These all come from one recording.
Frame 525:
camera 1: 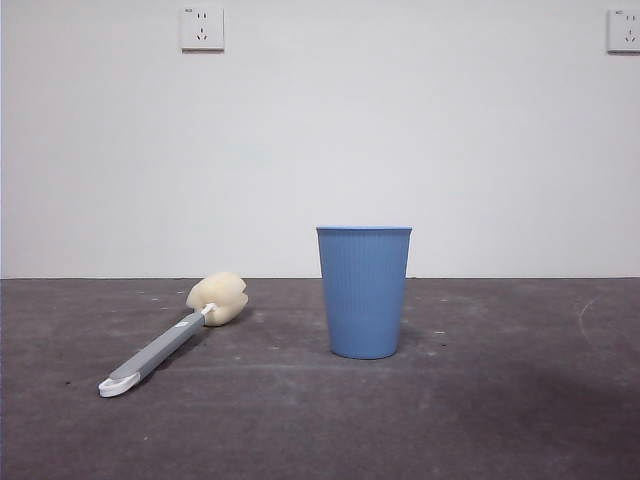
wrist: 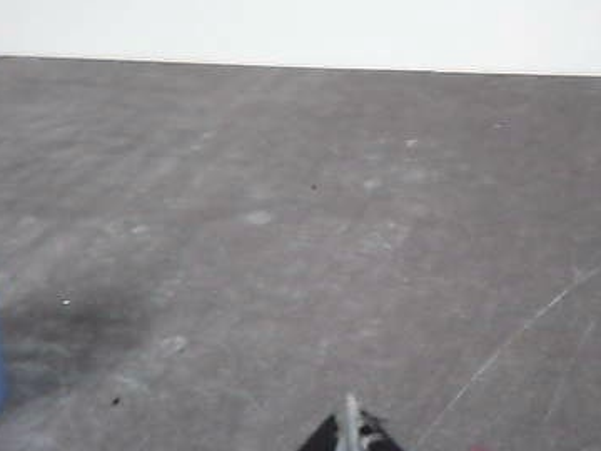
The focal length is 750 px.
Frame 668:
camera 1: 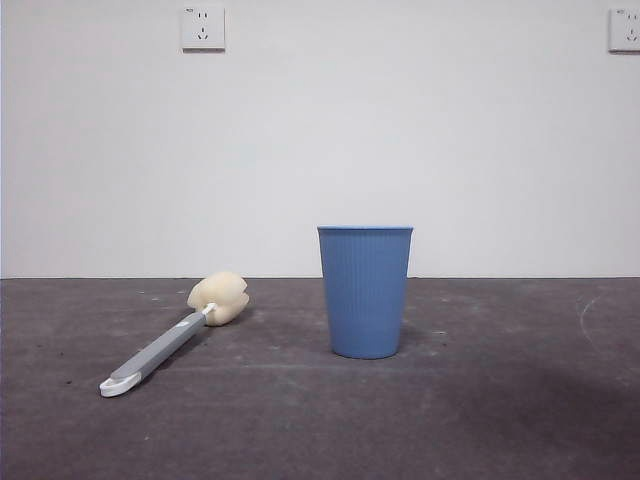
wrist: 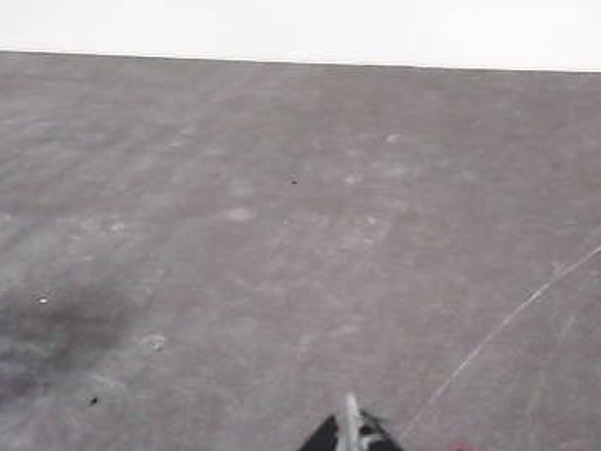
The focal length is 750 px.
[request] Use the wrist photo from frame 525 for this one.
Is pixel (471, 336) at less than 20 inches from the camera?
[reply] yes
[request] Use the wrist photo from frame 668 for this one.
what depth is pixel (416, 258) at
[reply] 16.6 inches
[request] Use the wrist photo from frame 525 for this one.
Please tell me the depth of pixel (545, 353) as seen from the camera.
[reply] 13.5 inches
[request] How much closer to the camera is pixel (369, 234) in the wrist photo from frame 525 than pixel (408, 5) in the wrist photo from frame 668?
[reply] 10.7 inches
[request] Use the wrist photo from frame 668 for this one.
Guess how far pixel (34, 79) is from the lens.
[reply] 29.6 inches
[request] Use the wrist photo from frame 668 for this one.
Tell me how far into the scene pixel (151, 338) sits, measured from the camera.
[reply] 14.5 inches
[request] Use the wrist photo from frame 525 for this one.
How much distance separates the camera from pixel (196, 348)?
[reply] 14.3 inches
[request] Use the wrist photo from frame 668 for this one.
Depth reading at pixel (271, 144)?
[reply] 23.1 inches
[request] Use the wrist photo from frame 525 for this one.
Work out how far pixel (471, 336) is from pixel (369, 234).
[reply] 4.6 inches
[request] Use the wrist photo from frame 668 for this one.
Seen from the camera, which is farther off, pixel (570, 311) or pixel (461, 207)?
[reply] pixel (461, 207)
